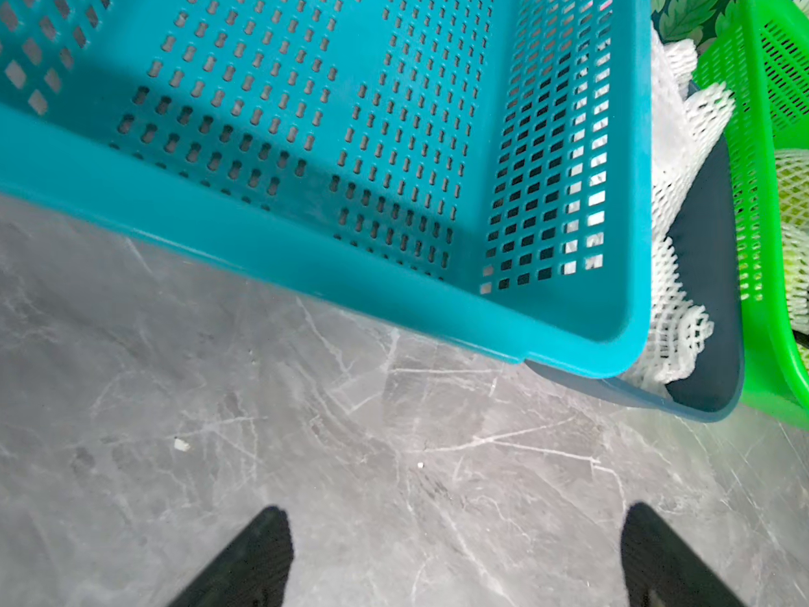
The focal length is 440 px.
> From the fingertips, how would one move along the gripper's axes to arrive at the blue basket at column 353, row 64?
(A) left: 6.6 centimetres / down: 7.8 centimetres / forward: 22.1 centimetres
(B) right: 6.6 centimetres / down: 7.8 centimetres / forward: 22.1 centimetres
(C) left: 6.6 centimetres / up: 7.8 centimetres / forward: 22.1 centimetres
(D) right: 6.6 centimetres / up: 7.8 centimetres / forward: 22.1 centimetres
(C) left: 6.6 centimetres / up: 7.8 centimetres / forward: 22.1 centimetres
